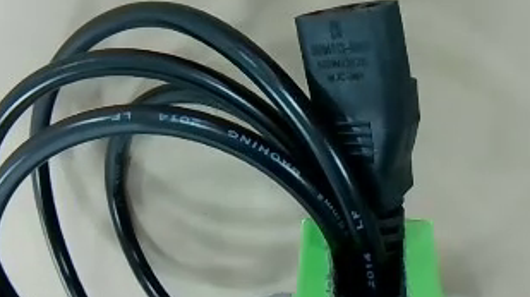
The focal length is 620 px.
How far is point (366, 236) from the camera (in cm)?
13.2
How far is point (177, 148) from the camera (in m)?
0.202
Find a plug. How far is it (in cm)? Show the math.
Position in the image: (361, 76)
Edges: (336, 137), (419, 119)
Apparent size = sqrt((419 - 336)**2 + (137 - 119)**2) = 85 px
Real size ~ 1.8 cm
Distance from the camera = focal length * real size / apparent size = 620 * 1.8 / 85 = 13.1 cm
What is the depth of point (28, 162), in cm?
12.9
